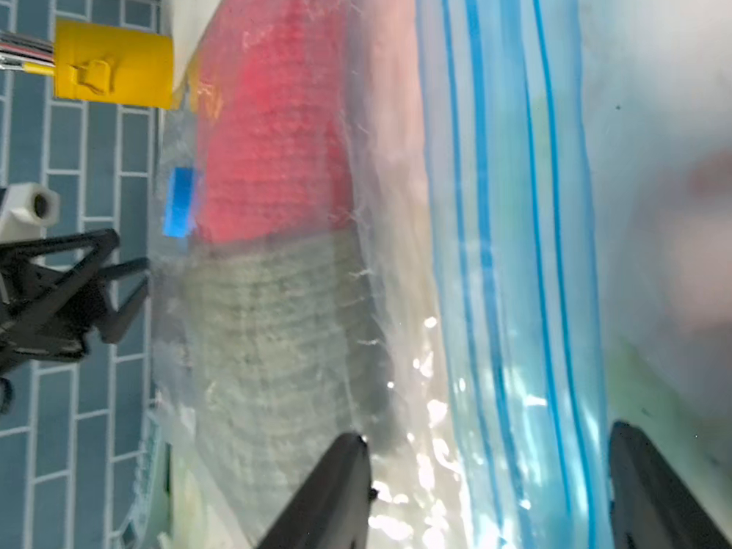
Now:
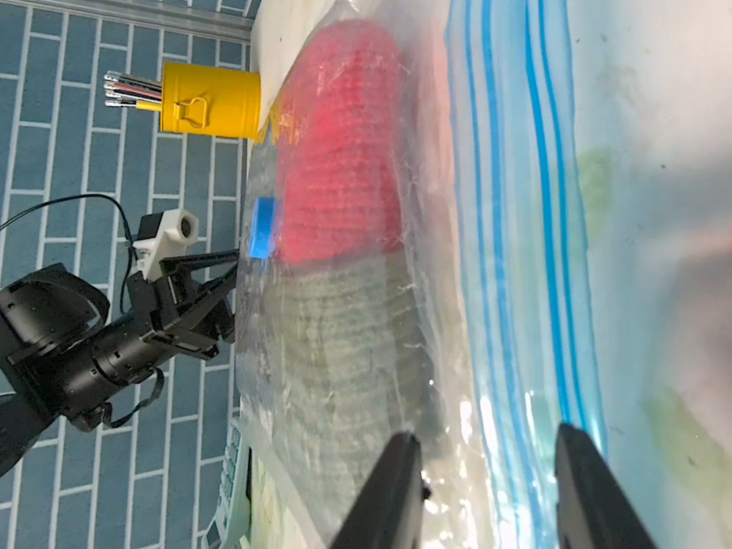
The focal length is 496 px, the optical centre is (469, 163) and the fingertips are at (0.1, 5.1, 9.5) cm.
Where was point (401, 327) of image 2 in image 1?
[351, 317]
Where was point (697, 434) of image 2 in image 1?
[652, 384]
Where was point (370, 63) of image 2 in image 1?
[310, 11]
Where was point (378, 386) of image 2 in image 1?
[322, 384]
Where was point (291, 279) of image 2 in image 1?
[214, 262]
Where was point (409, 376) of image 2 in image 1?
[359, 369]
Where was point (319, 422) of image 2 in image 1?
[250, 425]
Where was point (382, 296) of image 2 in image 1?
[327, 281]
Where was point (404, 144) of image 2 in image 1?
[357, 104]
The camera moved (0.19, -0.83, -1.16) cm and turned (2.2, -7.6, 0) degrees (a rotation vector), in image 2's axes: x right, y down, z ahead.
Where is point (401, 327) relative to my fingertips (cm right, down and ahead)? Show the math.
In image 1: (351, 317)
Lens distortion: small, but non-square pixels can throw off triangulation
Depth by eye ≈ 18.3 cm
Right of the camera ≈ -2.5 cm
Down from the camera ≈ 5.6 cm
From the fingertips = (right, down, depth) - fingertips = (-2.5, 5.6, 18.3) - (0.1, 5.1, 9.5) = (-2.6, 0.5, 8.8) cm
Between the fingers? no
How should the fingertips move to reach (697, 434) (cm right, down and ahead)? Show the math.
In image 1: (652, 384)
Lens distortion: small
Corrected for the turn = (652, 384) rotated by (-2.2, 7.6, 0) degrees = (735, 422)
Disparity in x = 735 - 697 = 38 px
Pixels from centre = 735 - 469 = 266 px
Depth = (focal length × move right - pixels from centre × move ahead) / disparity = (496 × 0.19 - 266 × (-1.16)) / 38 = (94.24 - (-308.56)) / 38 = 402.8 / 38 = 10.6 cm
Right of the camera ≈ 4.9 cm
Down from the camera ≈ 5.4 cm
From the fingertips = (right, down, depth) - fingertips = (4.9, 5.4, 10.6) - (0.1, 5.1, 9.5) = (4.8, 0.3, 1.1) cm
Between the fingers? maybe
